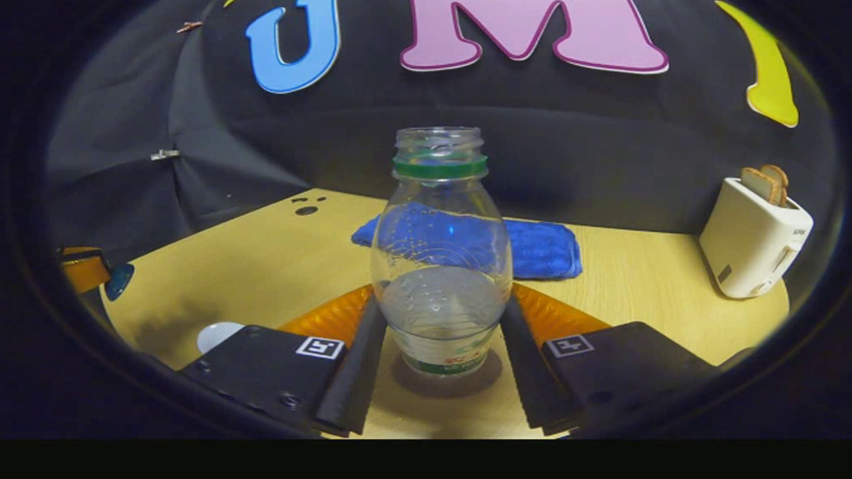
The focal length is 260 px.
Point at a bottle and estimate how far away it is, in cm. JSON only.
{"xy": [441, 243], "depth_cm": 9.7}
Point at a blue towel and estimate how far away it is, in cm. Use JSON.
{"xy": [545, 253], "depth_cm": 32.8}
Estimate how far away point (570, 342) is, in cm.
7.0
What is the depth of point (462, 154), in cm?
9.3
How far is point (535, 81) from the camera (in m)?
0.322
